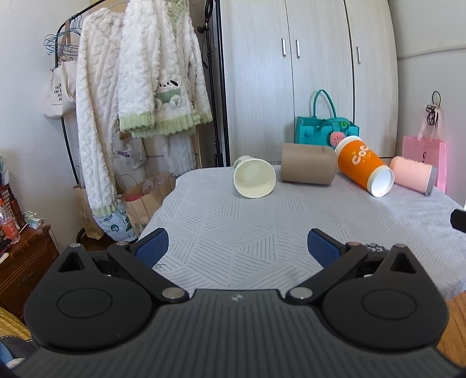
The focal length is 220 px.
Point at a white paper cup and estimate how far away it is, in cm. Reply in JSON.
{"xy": [254, 177], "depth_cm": 37.1}
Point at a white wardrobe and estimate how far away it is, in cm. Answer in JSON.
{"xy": [285, 50], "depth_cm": 92.2}
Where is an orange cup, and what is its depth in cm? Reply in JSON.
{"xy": [358, 162], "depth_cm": 37.1}
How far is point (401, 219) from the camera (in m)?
0.266
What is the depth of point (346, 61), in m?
0.929
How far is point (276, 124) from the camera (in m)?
1.063
